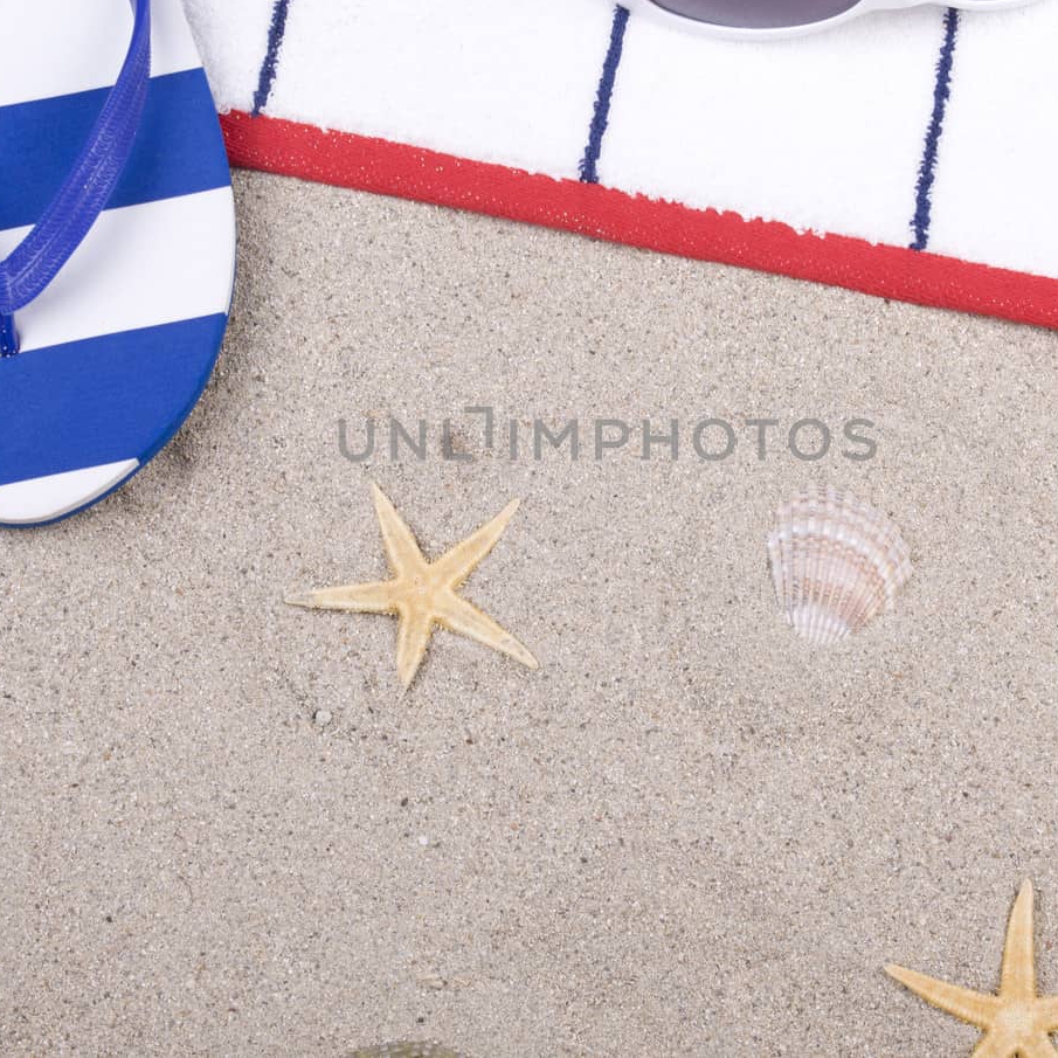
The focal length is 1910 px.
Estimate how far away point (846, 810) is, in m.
0.480
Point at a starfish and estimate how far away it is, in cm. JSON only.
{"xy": [426, 590], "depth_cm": 48.2}
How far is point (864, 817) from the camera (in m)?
0.479
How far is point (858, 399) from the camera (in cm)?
49.8
